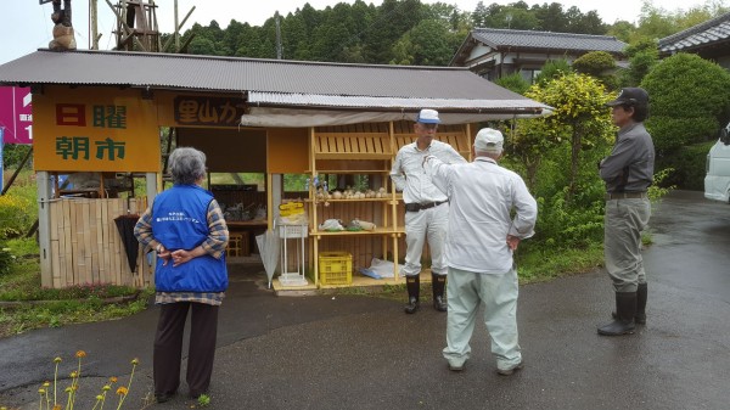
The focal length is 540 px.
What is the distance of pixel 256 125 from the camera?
7027 mm

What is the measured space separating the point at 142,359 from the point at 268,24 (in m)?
27.9

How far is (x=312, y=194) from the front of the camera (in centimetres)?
747

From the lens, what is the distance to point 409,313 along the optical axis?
6.17 meters

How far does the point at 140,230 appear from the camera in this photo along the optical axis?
159 inches

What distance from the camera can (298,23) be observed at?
30188 millimetres

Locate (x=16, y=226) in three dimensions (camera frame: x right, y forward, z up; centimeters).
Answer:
(-748, 1165, -47)

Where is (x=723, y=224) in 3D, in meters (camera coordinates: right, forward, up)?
(7.23, 10.96, -0.39)

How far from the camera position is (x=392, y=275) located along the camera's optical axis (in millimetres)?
7879

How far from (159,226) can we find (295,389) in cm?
162

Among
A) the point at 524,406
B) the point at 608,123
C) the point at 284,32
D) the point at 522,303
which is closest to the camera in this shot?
the point at 524,406

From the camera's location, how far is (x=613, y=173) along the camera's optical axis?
511cm

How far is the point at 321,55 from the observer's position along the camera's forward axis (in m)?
28.8

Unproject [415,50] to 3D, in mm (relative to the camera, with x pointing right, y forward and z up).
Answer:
(2965, 31875, 9072)

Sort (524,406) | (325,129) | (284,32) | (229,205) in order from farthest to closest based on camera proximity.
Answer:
(284,32)
(229,205)
(325,129)
(524,406)

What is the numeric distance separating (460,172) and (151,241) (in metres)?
2.47

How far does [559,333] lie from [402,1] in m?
34.9

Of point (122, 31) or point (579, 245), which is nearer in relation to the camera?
point (579, 245)

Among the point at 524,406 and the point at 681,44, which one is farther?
the point at 681,44

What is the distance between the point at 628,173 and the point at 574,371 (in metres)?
1.93

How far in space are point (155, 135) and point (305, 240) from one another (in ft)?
8.66

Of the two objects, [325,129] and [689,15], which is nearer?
[325,129]

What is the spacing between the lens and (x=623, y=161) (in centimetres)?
507
